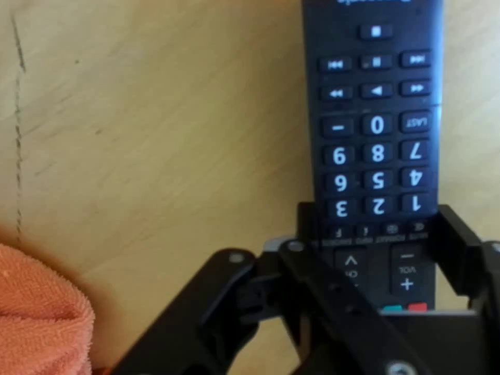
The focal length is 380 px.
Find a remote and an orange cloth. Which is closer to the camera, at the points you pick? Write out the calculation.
Remote: at (372, 38), depth ≈ 12.9 cm
Orange cloth: at (29, 311), depth ≈ 18.2 cm
Depths: 12.9 < 18.2
Closer: remote
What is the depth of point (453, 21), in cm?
16.1
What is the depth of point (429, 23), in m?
0.128
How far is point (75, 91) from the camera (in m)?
0.168
